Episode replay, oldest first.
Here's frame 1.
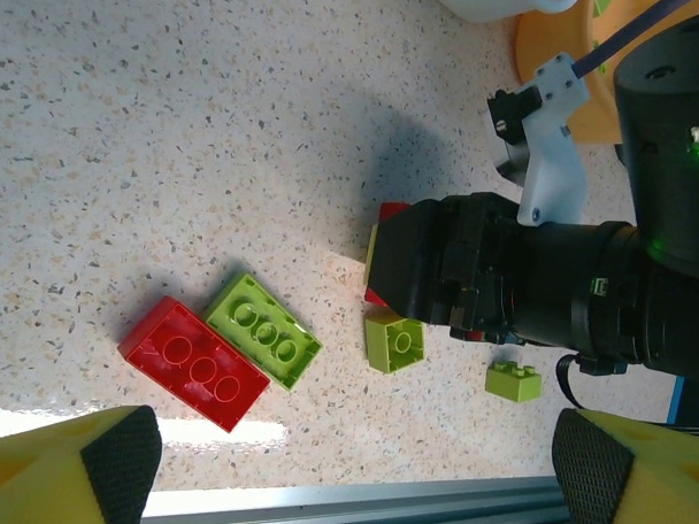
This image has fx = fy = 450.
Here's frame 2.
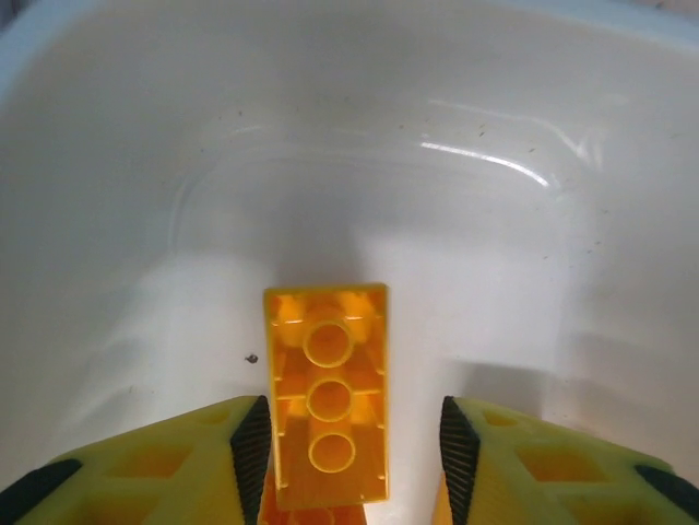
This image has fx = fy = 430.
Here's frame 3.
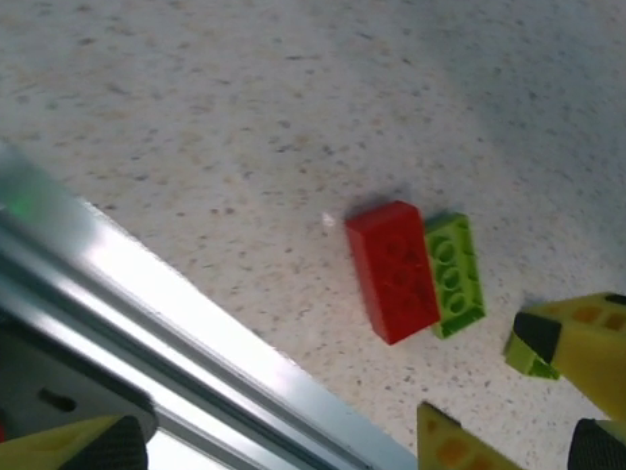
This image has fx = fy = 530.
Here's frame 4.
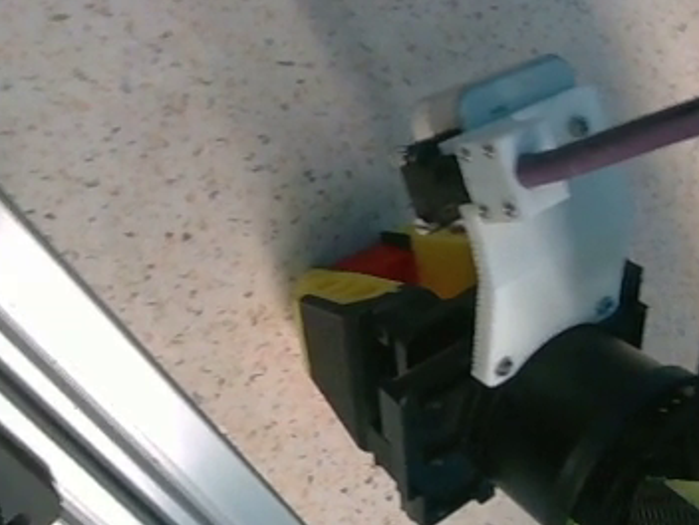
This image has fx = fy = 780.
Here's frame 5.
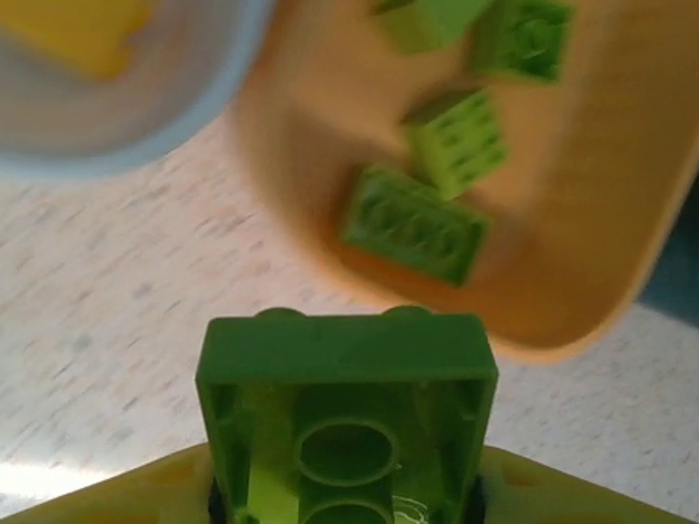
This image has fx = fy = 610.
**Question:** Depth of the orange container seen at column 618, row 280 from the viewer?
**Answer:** 0.231 m

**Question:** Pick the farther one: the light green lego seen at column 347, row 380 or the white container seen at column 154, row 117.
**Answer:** The white container

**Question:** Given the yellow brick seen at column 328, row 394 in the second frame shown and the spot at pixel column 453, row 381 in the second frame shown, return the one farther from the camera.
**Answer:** The spot at pixel column 453, row 381 in the second frame shown

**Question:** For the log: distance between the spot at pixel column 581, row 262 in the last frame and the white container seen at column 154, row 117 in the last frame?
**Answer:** 0.178 m

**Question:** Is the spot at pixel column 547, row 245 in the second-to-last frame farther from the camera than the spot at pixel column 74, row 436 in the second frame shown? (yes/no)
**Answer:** Yes

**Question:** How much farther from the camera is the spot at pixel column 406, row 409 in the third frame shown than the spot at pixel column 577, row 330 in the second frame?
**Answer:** 0.169 m

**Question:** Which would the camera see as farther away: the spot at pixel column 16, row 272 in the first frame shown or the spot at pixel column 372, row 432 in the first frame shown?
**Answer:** The spot at pixel column 372, row 432 in the first frame shown

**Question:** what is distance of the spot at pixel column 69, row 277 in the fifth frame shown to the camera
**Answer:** 0.198 m

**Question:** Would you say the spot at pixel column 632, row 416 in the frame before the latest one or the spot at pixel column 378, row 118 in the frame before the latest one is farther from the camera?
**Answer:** The spot at pixel column 378, row 118 in the frame before the latest one

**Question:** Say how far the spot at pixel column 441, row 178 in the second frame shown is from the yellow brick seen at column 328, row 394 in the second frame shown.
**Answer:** 0.072 m

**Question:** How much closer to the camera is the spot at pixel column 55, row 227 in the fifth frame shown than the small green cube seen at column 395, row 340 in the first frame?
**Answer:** 0.083 m

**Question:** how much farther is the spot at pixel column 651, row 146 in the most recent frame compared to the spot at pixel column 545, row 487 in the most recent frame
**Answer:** 0.166 m

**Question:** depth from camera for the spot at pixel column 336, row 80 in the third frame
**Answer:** 0.237 m

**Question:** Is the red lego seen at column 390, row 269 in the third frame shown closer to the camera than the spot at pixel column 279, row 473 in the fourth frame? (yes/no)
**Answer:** Yes

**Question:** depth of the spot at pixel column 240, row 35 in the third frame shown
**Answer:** 0.218 m

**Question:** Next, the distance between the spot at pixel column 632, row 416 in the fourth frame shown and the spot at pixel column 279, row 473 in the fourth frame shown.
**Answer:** 0.164 m

